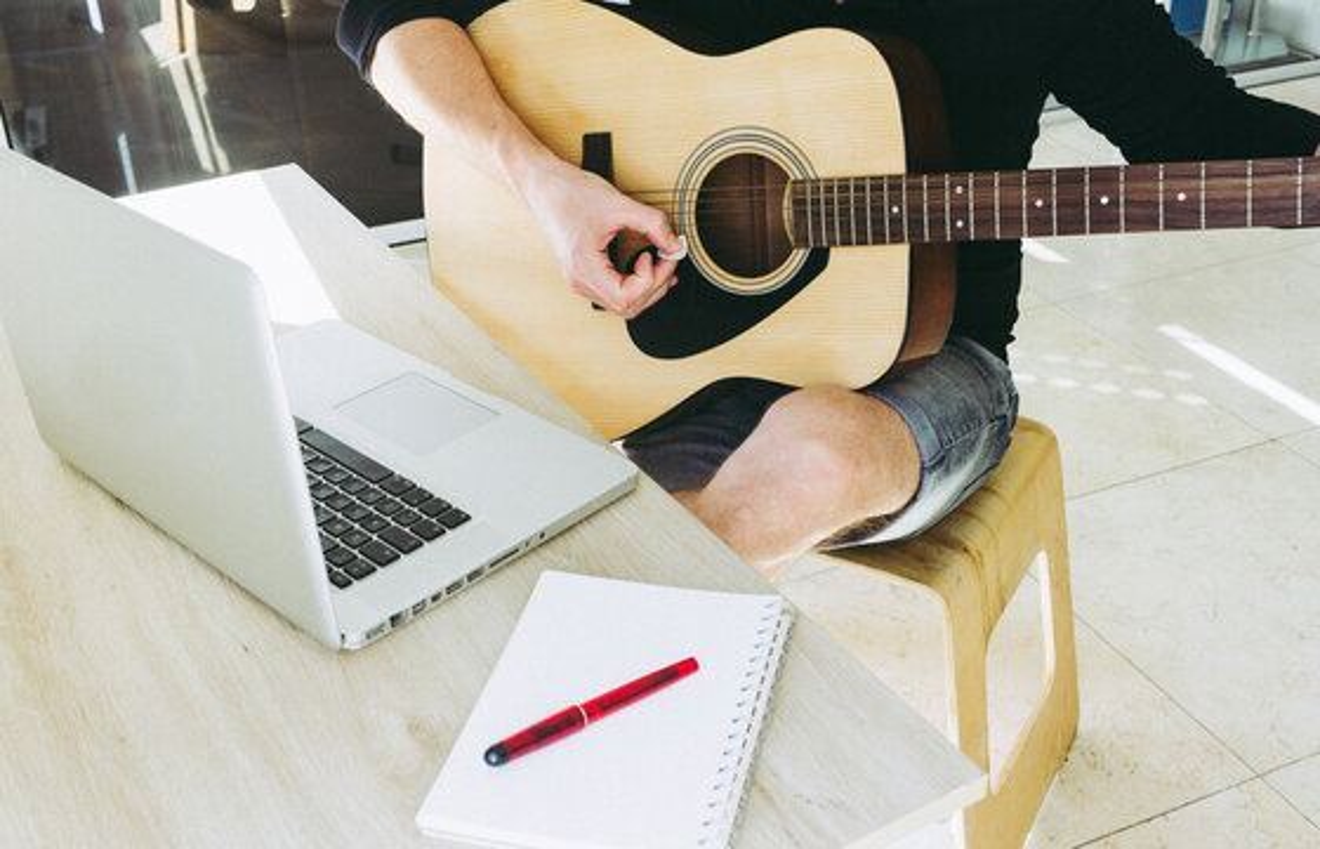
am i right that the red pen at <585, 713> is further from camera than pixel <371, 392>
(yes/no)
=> No
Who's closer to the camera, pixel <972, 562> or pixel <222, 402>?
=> Pixel <222, 402>
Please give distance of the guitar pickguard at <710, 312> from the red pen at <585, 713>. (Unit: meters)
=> 0.61m
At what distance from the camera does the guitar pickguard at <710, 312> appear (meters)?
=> 1.78m
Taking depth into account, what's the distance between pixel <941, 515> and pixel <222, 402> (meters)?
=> 0.75m
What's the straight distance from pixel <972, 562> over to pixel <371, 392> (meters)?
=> 0.56m
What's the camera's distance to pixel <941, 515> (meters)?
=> 1.78m
